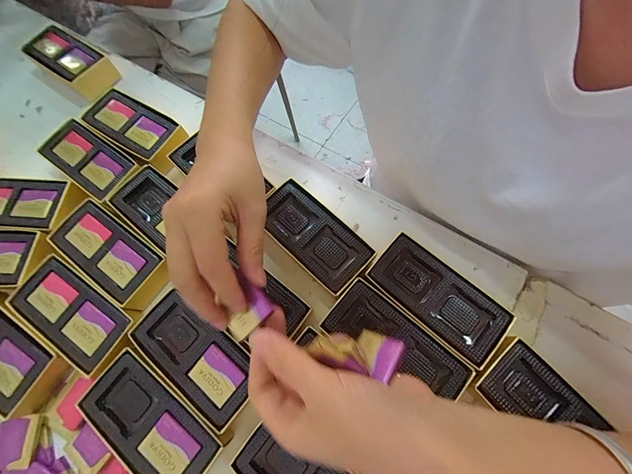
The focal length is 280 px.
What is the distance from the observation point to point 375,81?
0.810 ft

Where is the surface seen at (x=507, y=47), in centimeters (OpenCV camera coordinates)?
(11.2, -11.0, 16.6)

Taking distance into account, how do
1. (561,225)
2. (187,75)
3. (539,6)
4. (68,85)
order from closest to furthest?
(539,6) → (561,225) → (68,85) → (187,75)

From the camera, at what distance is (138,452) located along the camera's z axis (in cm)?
21.6

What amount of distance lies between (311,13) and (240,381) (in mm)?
314

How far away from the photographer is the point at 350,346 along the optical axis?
0.530 ft

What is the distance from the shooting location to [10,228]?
0.940 ft

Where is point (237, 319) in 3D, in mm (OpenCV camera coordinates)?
(-53, 55, 192)

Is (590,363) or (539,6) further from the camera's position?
(590,363)

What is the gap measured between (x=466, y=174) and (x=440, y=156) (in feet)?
0.082

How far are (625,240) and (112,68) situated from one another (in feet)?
1.776

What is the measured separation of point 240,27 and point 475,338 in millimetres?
353

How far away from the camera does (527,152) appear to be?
18.7cm

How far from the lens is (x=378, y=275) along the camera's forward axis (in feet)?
0.832

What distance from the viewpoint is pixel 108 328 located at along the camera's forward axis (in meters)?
0.248

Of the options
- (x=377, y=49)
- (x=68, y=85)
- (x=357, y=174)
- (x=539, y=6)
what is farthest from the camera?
(x=357, y=174)

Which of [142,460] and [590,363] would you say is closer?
[142,460]

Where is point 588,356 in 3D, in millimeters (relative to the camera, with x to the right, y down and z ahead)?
(238, 104, 248)

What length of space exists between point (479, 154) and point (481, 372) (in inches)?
6.54

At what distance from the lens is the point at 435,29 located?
18.5 cm

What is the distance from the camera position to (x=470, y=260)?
28.2 cm

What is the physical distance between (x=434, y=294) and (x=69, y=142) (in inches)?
16.33

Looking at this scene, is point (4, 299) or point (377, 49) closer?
point (377, 49)
